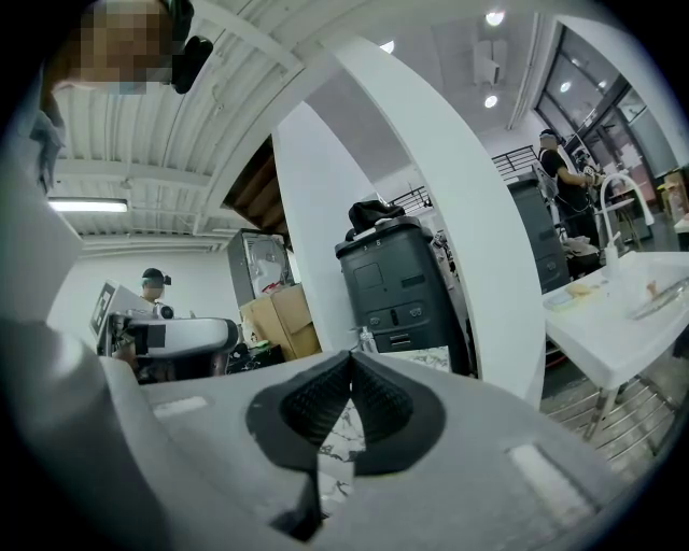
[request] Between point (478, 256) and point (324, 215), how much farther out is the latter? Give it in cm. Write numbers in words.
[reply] ninety-nine centimetres
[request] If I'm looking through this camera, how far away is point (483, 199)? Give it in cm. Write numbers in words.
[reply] thirty-five centimetres
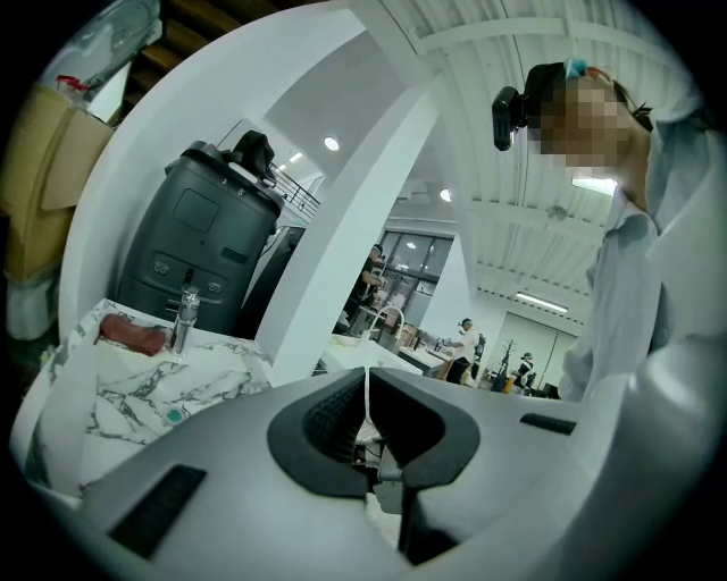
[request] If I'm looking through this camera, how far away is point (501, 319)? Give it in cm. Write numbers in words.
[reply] four hundred twenty centimetres
